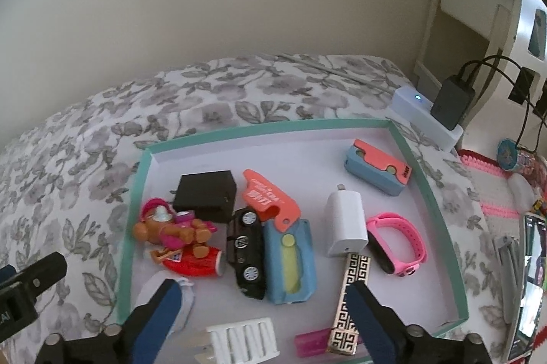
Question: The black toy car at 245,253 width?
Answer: 2.9 centimeters

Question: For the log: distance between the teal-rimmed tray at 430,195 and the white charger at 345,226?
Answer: 11.1 centimeters

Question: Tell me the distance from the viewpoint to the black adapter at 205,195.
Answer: 20.2 centimeters

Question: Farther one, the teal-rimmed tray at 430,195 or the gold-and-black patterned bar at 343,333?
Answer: the teal-rimmed tray

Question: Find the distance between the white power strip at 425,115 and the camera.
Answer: 24.4 centimeters

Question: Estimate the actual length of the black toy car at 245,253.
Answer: 6.9 centimeters

